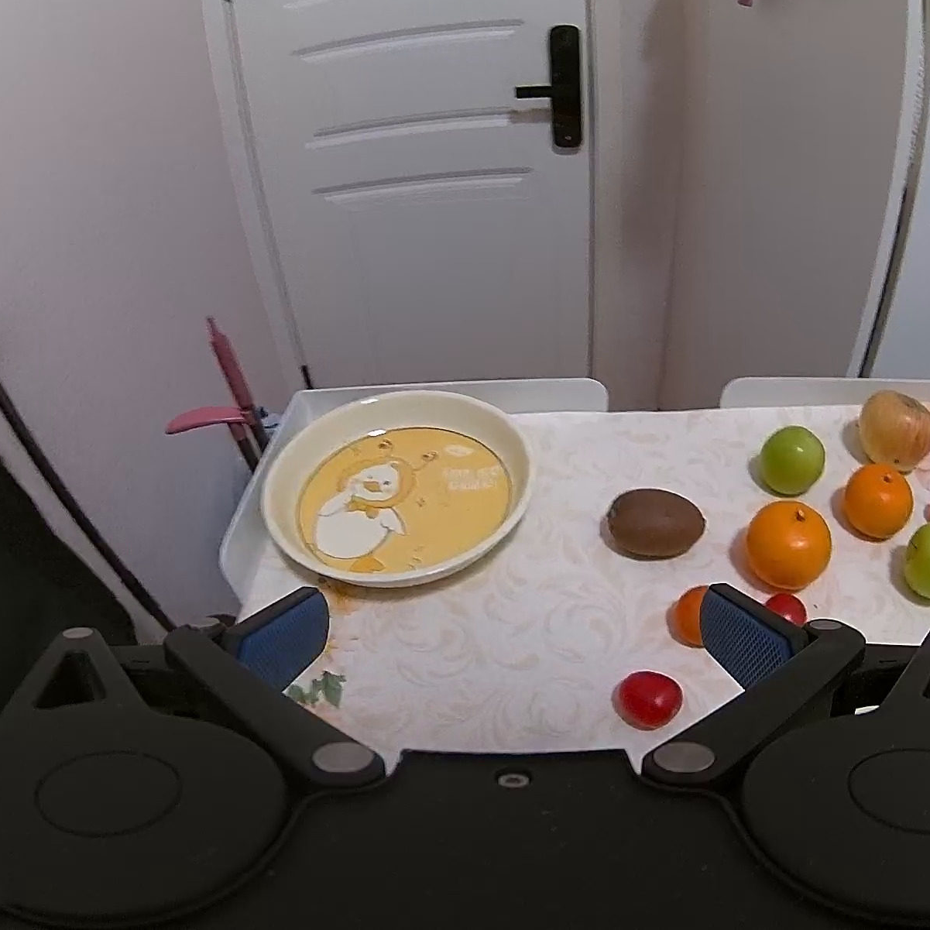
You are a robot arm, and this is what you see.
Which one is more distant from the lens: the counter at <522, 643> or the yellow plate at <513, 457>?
the yellow plate

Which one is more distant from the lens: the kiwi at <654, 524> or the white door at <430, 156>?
the white door

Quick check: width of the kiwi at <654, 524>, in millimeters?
approx. 47 mm

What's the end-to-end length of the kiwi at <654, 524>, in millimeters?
approx. 68 mm

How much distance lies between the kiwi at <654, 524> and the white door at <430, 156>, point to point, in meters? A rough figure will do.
approx. 1.06 m

